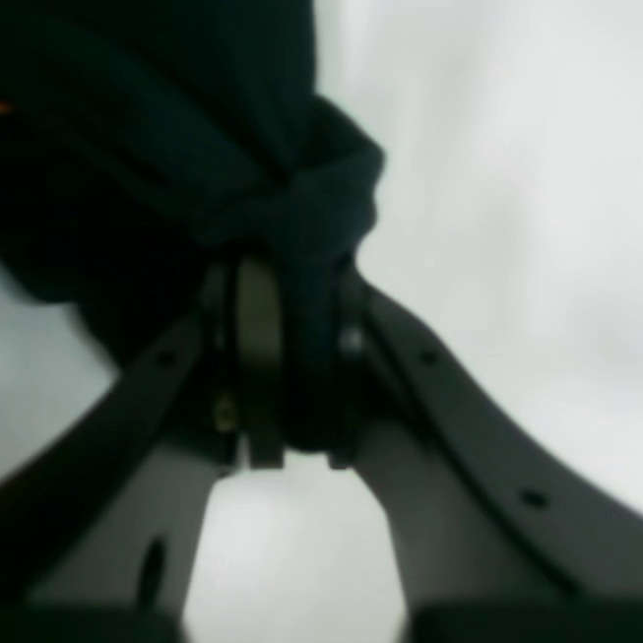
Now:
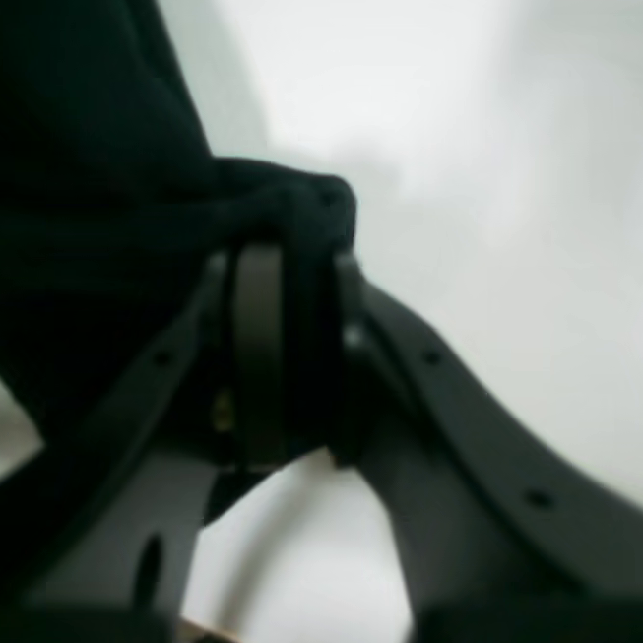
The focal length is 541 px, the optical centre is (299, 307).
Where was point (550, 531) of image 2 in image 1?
on the gripper
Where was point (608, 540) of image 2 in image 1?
on the gripper
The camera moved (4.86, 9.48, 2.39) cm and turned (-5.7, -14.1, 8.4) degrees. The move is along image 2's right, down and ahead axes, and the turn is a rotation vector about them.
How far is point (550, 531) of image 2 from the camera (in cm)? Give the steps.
Match in image 1: it moves with the camera, so can't triangulate
Estimated depth ≈ 5.3 cm
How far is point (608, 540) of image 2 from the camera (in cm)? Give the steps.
Match in image 1: it moves with the camera, so can't triangulate
Estimated depth ≈ 5.2 cm
